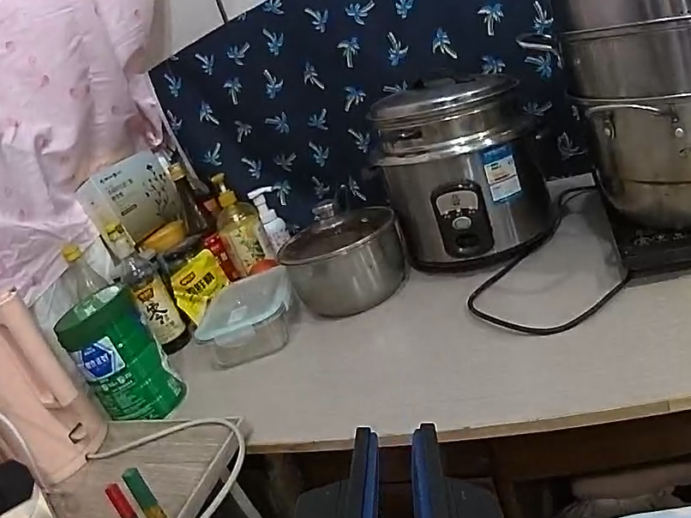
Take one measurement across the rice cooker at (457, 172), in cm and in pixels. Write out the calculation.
Physical size ≈ 22.7 cm
Opposite edges: (389, 198), (534, 143)
Size in the image = sqrt((534 - 389)^2 + (198 - 143)^2) = 155 px
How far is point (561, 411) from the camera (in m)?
0.475
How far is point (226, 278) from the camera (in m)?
0.944
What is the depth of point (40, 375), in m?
0.534
